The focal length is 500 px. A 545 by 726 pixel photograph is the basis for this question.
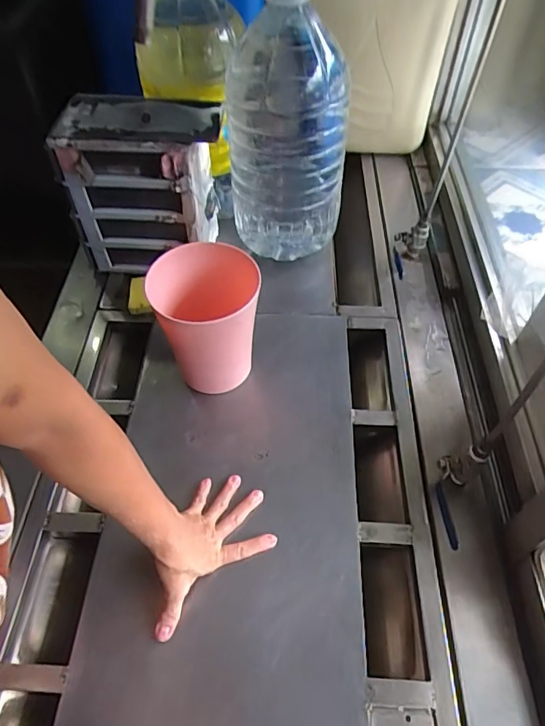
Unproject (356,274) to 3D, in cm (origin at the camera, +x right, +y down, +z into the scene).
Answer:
(17.2, -18.0, 101.2)

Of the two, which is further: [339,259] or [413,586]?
[339,259]

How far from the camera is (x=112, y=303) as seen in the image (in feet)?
3.00

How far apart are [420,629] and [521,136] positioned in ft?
4.09

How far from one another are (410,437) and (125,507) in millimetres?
435

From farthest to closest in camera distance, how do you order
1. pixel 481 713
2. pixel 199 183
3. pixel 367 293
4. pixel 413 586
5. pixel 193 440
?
pixel 367 293, pixel 199 183, pixel 193 440, pixel 413 586, pixel 481 713

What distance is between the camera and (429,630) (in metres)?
0.58

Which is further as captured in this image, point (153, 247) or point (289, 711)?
point (153, 247)

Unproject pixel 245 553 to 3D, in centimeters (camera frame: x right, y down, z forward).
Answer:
(-3.4, 23.6, 61.8)

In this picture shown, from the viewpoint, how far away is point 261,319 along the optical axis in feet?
2.88

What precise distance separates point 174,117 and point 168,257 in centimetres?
25.5

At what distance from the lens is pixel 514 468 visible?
66.2 cm

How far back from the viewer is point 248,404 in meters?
0.77

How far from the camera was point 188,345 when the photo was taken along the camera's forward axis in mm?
664

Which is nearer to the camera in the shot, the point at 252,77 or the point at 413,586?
the point at 413,586

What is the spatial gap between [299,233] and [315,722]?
0.81 m

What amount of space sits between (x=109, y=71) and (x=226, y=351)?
68.5 cm

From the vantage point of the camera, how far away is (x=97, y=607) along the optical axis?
598 mm

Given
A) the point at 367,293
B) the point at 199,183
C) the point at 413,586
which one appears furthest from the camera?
the point at 367,293

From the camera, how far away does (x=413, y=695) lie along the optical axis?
535 mm

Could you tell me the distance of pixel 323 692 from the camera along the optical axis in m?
0.53

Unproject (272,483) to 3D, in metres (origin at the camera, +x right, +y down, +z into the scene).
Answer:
(0.001, 0.167, 0.686)

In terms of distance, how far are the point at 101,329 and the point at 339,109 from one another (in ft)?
1.80
